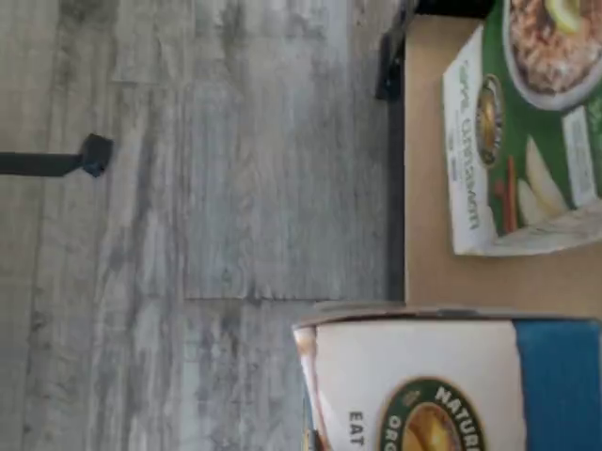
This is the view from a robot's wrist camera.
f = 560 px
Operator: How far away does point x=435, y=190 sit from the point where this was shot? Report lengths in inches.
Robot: It's 15.3 in away.
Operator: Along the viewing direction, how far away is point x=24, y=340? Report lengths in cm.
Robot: Looks like 43.8 cm.
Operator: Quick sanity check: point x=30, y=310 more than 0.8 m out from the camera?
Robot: No
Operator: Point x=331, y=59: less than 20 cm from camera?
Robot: No
